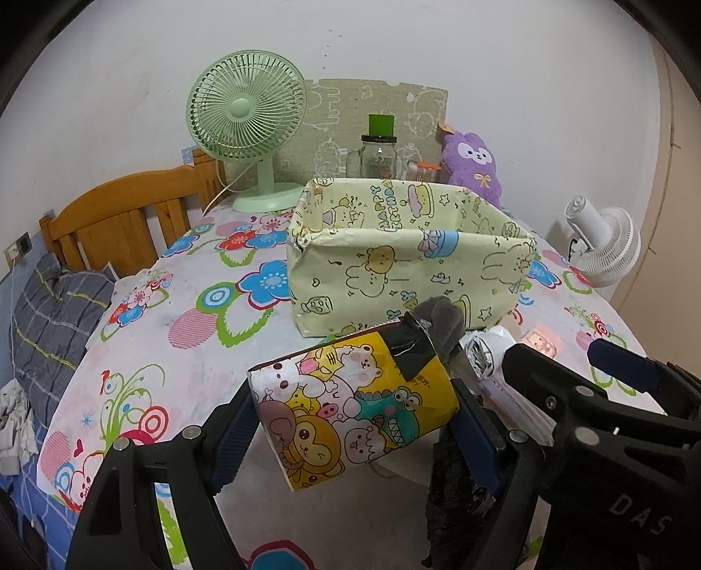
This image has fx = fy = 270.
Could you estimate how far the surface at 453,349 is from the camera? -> about 0.185 metres
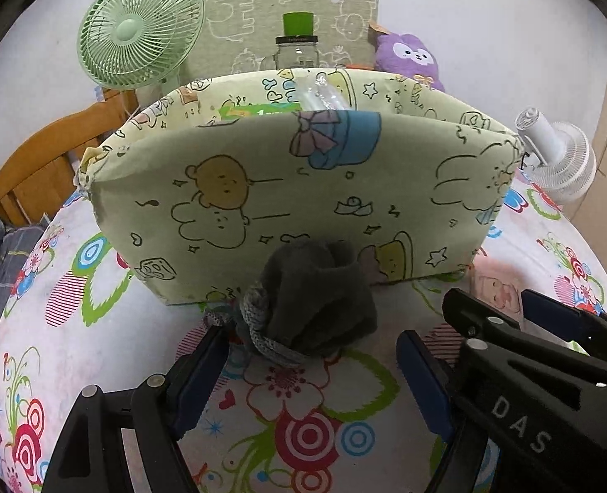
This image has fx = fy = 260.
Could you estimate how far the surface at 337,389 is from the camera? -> about 0.103 metres
